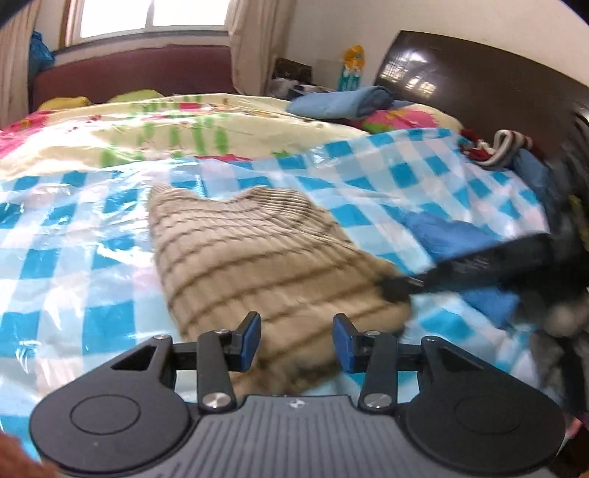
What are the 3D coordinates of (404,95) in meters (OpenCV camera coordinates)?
(0.539, -0.801, 1.126)

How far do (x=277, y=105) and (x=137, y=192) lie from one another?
32.87 inches

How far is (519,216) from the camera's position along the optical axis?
17.91 inches

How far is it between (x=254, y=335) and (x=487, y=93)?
3.779 feet

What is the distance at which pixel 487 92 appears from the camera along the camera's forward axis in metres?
0.708

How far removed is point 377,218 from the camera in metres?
0.417

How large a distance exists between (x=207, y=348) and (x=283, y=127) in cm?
56.8

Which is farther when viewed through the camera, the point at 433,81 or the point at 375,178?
the point at 433,81

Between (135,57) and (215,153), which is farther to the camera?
(135,57)

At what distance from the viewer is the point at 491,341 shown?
0.785 ft

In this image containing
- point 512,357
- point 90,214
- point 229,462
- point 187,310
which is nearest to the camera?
point 229,462

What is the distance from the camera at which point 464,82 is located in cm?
79.6

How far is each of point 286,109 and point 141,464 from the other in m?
1.118

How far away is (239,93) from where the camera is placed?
67.76 inches

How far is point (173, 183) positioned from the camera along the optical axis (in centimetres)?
39.3

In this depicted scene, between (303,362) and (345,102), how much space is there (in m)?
0.824

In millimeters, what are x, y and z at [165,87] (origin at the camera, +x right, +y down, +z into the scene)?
(-922, -1180, 1502)

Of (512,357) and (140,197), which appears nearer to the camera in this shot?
(512,357)

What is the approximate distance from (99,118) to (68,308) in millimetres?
815

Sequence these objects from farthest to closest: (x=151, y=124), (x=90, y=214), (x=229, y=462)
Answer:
(x=151, y=124) → (x=90, y=214) → (x=229, y=462)

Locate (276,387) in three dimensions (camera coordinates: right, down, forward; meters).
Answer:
(-0.013, 0.084, 0.158)

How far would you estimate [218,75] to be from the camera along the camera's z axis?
5.276 feet

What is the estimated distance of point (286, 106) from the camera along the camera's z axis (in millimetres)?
1001
